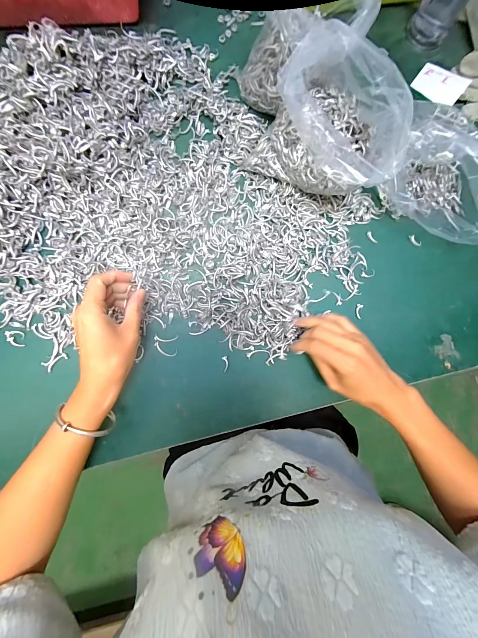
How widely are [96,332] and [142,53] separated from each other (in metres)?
0.413

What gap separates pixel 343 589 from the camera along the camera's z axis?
168mm

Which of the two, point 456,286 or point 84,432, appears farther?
point 456,286

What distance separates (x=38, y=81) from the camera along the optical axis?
35.0cm

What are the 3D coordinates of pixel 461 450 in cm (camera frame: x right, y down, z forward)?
(24.5, 14.4, 29.9)

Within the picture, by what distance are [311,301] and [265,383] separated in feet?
0.425

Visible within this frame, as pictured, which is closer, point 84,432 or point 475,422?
point 84,432

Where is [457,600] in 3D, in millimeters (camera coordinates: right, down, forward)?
(130, 168, 162)

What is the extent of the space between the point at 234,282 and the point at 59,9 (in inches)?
18.66

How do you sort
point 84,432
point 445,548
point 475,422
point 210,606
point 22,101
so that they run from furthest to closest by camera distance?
point 475,422 > point 22,101 > point 84,432 > point 445,548 > point 210,606

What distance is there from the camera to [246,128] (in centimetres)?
39.8

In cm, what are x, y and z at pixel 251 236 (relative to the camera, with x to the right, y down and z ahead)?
(1.8, -11.5, 37.8)

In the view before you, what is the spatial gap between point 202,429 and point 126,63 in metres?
0.512

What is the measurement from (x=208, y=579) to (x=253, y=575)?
30mm

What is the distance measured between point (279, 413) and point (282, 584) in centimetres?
18.6

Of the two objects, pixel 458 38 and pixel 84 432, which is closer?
pixel 84 432

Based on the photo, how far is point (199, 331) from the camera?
362 mm

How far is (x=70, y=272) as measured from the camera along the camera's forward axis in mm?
358

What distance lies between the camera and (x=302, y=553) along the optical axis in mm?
186

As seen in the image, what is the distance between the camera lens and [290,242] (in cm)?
38.0

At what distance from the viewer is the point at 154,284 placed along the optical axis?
0.361m

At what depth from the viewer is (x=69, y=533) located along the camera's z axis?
0.970m

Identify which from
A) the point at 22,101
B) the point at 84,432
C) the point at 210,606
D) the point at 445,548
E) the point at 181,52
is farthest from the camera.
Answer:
the point at 181,52
